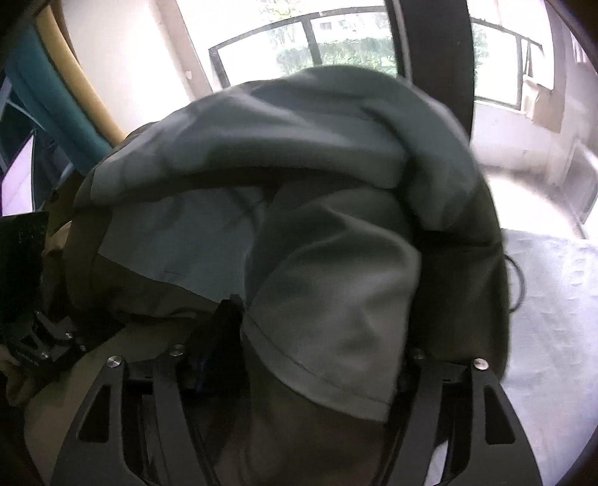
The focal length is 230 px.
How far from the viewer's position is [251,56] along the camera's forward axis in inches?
44.65

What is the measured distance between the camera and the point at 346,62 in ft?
3.493

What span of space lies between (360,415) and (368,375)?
0.014 meters

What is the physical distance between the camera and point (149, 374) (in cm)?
6.3

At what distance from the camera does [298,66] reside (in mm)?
1153

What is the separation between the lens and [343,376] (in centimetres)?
6.1

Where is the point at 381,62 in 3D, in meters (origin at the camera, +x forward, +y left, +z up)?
(1.001, -0.532, 1.147)

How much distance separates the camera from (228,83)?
1.310m

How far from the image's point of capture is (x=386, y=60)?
3.203 feet

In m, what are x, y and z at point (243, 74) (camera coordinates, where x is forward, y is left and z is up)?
(1.255, 0.373, 1.230)

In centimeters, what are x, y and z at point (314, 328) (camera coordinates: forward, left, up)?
(6.9, -0.6, -2.5)

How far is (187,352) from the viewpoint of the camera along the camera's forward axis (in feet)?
0.242

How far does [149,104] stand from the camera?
0.986m
